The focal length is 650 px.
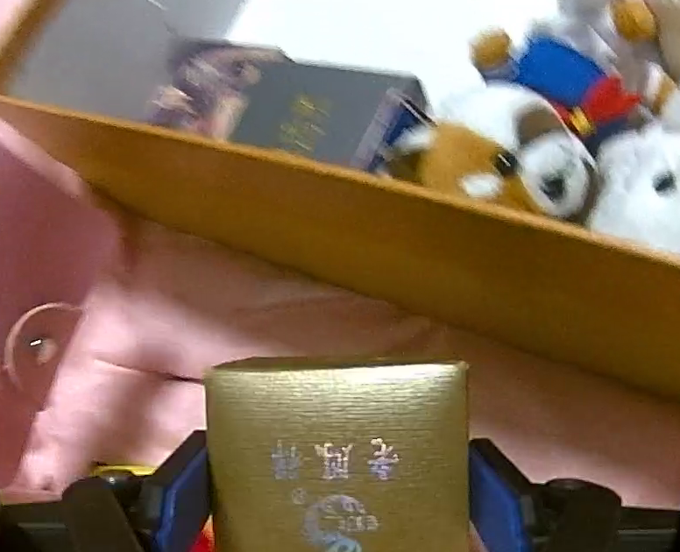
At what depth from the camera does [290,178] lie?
0.542 ft

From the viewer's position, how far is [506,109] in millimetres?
201

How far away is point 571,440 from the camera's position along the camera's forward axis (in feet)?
0.689

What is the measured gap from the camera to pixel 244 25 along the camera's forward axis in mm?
343

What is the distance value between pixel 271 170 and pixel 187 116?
15.4 cm

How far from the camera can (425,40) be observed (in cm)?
29.6

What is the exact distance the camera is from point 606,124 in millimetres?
209

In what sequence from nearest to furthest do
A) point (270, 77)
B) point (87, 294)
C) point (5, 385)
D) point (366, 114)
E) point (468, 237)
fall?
point (468, 237), point (5, 385), point (87, 294), point (366, 114), point (270, 77)

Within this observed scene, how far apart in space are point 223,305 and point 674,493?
0.636 feet

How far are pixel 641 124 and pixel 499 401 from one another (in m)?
0.110

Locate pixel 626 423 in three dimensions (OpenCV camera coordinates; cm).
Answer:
(9.8, 5.0, 20.5)

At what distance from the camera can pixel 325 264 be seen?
0.785 feet

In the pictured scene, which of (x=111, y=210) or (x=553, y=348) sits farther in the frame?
(x=111, y=210)

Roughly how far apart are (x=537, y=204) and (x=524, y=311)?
34 millimetres

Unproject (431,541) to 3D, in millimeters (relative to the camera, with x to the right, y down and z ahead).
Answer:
(18, 51, 120)

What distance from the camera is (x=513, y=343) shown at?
22.6cm

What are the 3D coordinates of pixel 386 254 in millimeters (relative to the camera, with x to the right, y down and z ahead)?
(13, -6, 193)

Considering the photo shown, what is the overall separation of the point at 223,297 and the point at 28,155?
11.3cm

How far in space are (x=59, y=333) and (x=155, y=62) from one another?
0.537ft

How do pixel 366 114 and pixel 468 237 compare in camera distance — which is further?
pixel 366 114

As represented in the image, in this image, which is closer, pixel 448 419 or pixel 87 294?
pixel 448 419

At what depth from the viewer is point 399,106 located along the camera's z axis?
0.217 m

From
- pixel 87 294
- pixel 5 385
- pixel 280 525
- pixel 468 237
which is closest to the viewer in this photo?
pixel 280 525
